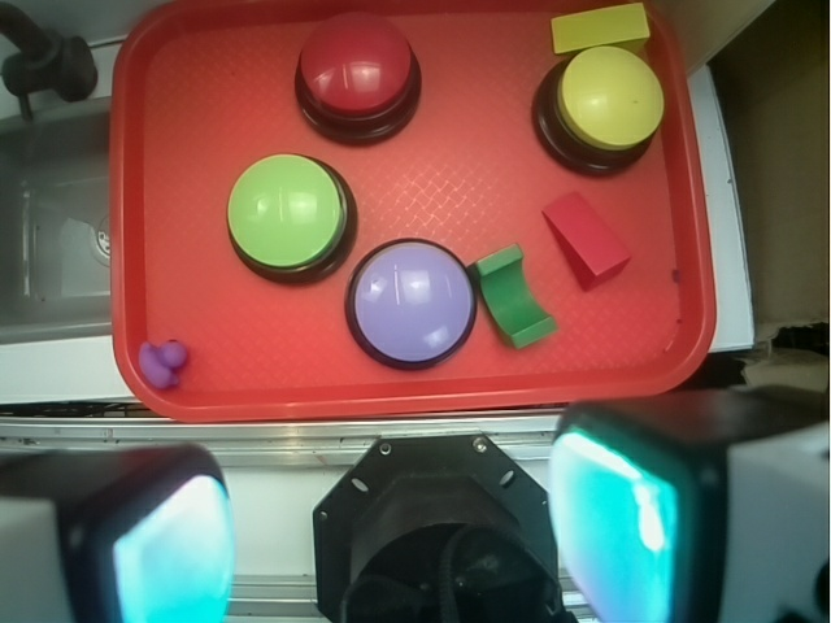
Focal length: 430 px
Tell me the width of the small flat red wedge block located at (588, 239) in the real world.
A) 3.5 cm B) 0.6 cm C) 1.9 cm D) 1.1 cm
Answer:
A
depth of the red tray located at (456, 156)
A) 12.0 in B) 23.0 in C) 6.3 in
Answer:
A
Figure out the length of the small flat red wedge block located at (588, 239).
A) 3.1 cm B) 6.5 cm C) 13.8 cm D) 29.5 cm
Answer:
B
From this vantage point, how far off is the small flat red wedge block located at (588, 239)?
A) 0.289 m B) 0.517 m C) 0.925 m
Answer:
A
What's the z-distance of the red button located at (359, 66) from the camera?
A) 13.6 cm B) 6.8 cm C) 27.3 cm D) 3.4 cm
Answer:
C
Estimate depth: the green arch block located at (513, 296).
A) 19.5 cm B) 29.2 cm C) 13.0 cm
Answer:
B
